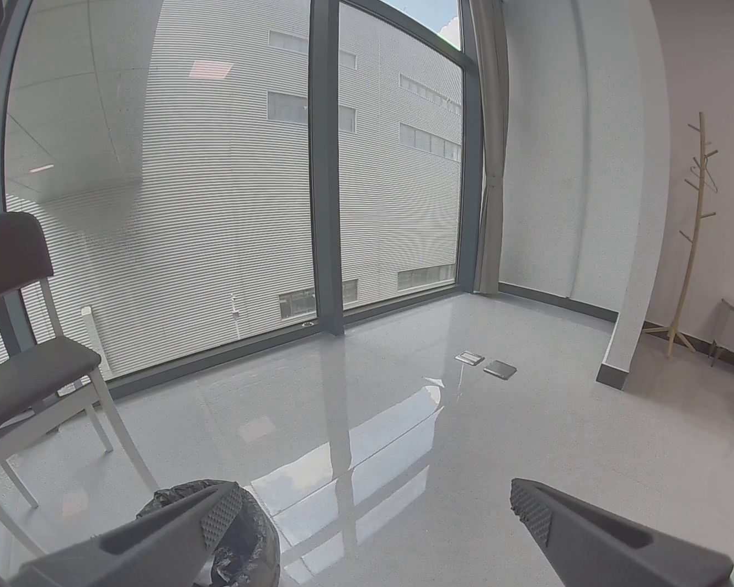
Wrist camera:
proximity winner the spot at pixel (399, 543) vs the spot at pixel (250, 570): spot at pixel (250, 570)
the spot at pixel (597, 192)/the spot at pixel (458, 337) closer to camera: spot at pixel (458, 337)
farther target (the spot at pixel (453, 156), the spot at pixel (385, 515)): spot at pixel (453, 156)
